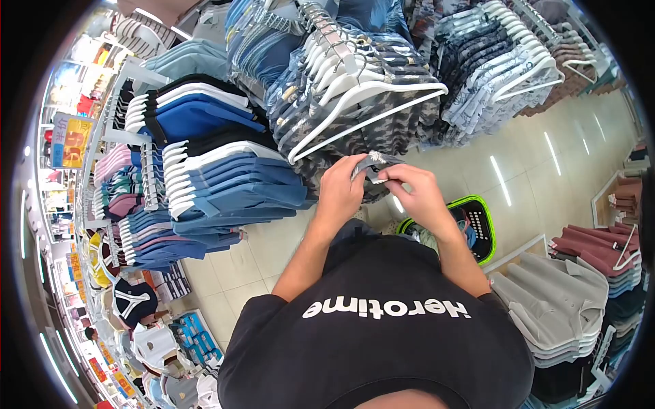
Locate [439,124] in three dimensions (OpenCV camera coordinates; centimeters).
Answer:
(50.6, -46.4, 86.9)

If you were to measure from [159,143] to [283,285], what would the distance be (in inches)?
21.66

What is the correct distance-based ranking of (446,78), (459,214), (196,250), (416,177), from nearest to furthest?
1. (416,177)
2. (446,78)
3. (196,250)
4. (459,214)

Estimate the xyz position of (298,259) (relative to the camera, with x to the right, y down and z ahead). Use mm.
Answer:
(-72, 74, 370)

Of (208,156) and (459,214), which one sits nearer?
(208,156)

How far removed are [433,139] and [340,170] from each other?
119.1 cm

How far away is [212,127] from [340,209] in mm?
468

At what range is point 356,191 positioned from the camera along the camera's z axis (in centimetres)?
33.6

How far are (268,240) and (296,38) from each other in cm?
155.6

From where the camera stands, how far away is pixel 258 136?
580mm

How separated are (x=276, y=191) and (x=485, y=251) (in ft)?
3.658

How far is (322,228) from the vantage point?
0.346 metres

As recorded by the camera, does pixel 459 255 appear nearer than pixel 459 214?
Yes

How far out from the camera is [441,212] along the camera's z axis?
0.303m

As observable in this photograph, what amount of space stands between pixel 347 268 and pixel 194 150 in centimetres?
52.9

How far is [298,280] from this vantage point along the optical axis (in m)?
0.364

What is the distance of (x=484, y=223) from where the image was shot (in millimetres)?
957

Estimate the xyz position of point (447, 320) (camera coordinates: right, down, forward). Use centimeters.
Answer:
(14.3, 13.3, 22.1)

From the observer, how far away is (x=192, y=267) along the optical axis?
6.667ft

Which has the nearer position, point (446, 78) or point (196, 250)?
point (446, 78)

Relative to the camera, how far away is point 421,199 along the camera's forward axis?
30.2 centimetres

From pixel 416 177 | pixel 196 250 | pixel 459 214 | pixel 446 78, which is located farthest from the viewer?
pixel 459 214

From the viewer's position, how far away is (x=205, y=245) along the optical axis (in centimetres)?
85.1
